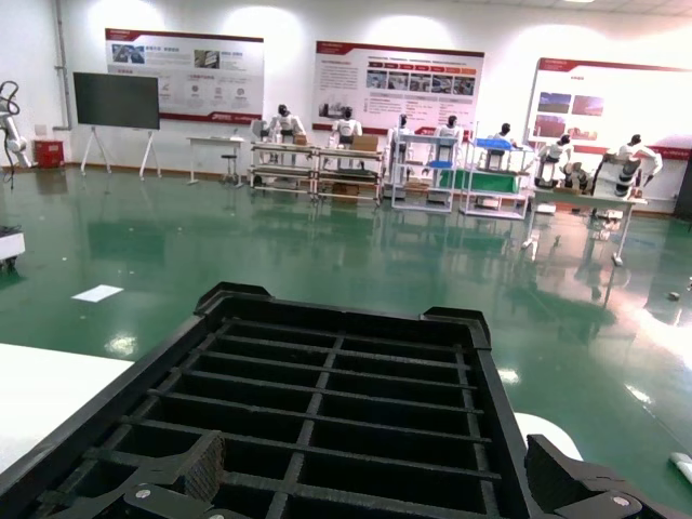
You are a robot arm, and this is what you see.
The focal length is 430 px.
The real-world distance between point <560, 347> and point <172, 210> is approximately 420.2 centimetres.
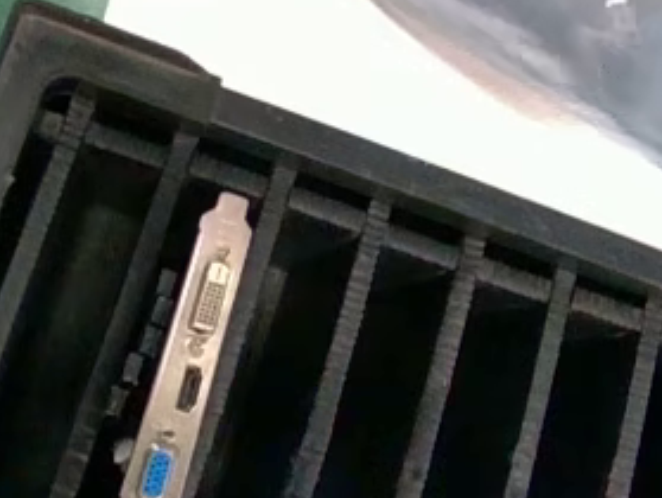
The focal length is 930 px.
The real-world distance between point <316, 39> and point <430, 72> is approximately 6.6 centimetres.
